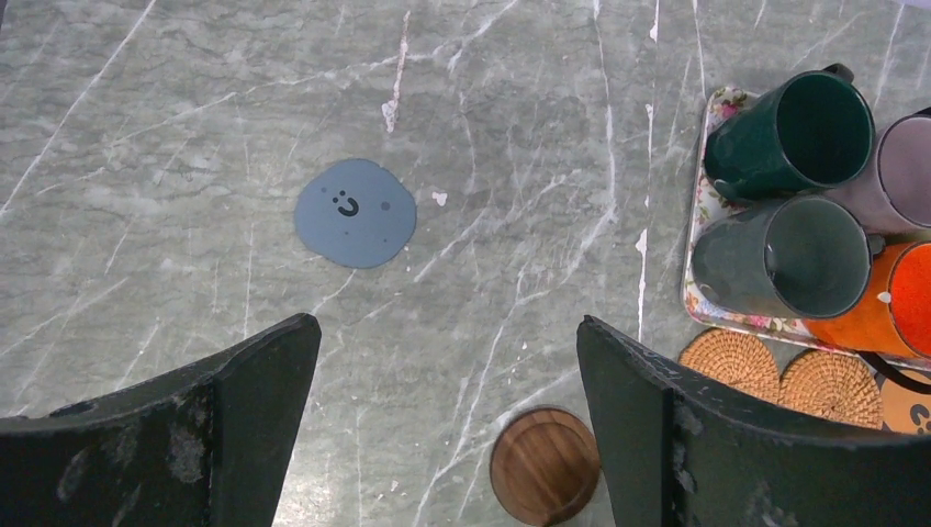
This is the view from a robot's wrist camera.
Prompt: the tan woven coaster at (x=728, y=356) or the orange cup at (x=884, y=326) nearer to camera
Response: The orange cup.

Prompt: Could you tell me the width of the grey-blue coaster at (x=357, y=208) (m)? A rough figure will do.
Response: Around 0.08 m.

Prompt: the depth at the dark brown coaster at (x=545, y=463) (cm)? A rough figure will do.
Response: Around 37 cm.

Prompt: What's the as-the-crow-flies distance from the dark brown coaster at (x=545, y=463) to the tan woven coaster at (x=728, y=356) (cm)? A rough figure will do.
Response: Around 19 cm.

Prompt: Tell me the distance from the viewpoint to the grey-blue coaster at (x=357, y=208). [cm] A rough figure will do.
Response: Around 36 cm.

